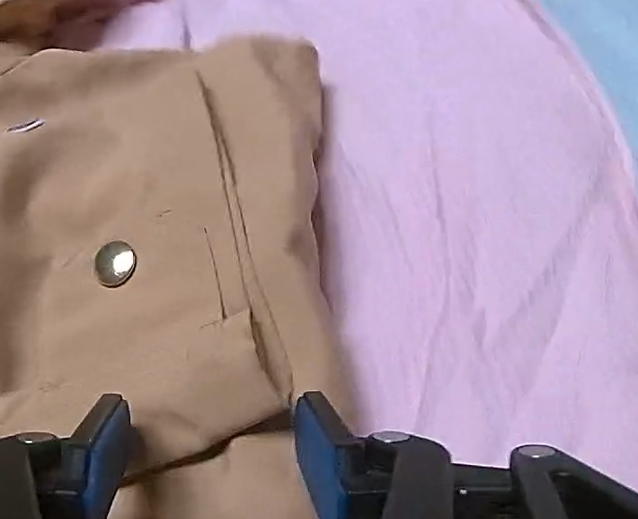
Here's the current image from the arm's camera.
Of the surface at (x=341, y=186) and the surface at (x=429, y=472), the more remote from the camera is the surface at (x=341, y=186).
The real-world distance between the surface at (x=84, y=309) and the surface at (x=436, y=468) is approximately 13.7 centimetres.
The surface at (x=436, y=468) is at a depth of 8.9 centimetres.
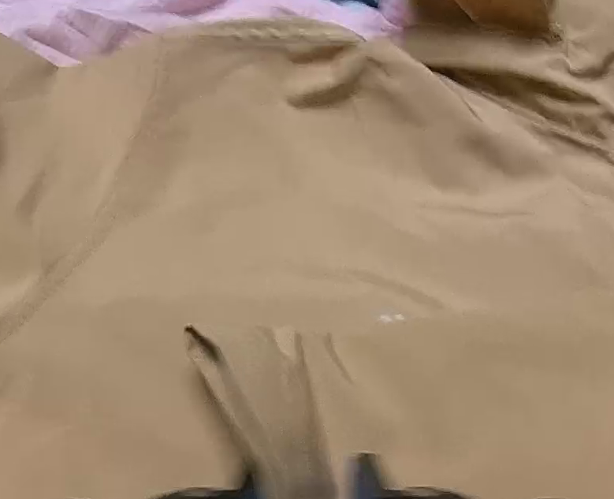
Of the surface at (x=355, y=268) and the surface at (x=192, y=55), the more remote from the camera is the surface at (x=192, y=55).
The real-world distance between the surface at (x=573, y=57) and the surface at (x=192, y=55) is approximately 18.7 centimetres.
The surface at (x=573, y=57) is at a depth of 25.5 centimetres.
